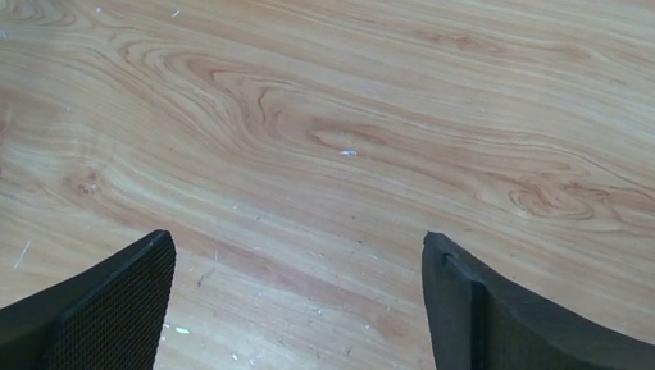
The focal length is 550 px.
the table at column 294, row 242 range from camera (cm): 33.9
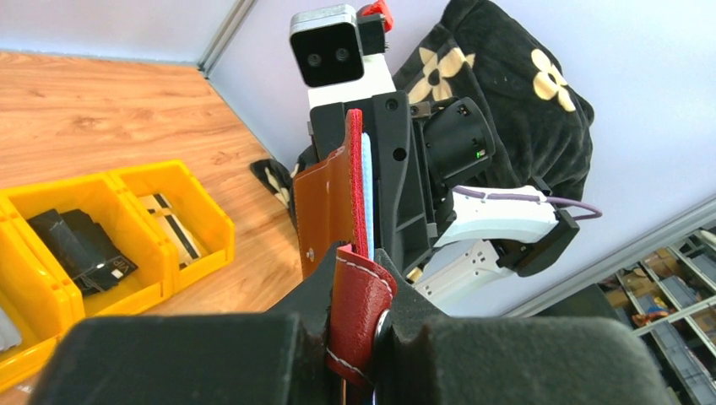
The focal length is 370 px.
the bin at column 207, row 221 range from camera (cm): 57.8
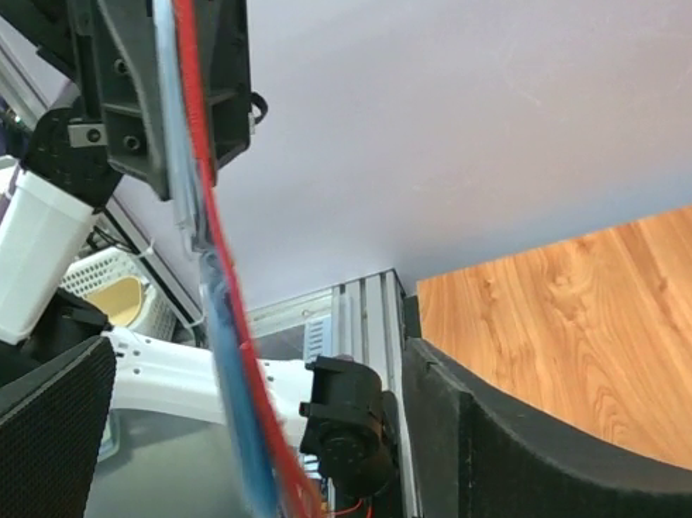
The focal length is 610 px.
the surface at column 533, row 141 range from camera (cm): 72.3
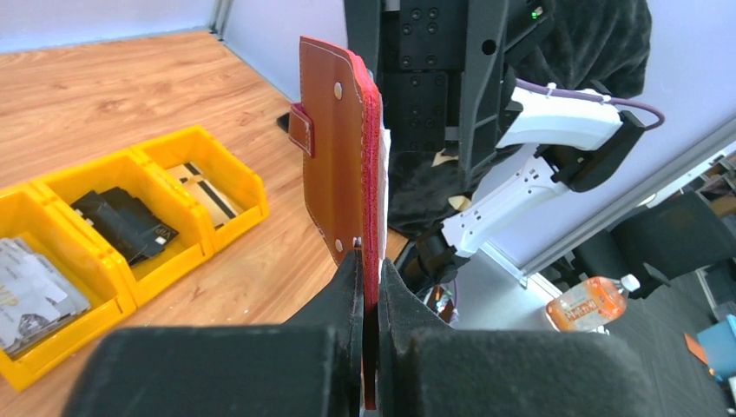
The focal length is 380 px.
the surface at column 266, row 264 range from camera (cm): 59.6
